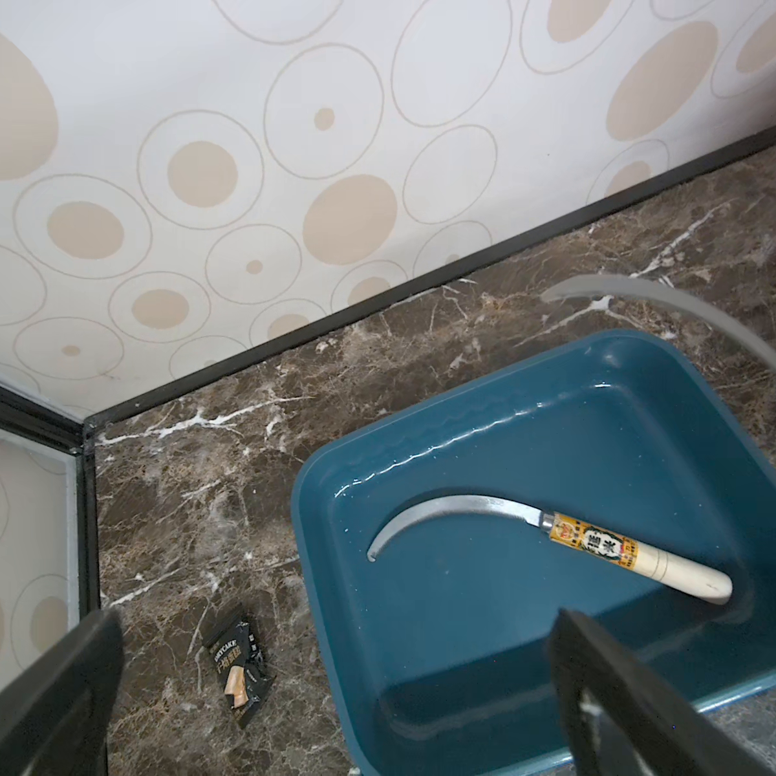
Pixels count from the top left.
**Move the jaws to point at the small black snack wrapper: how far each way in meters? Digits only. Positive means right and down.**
[-0.080, +0.298]

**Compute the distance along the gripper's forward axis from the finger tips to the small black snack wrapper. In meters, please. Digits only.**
0.168

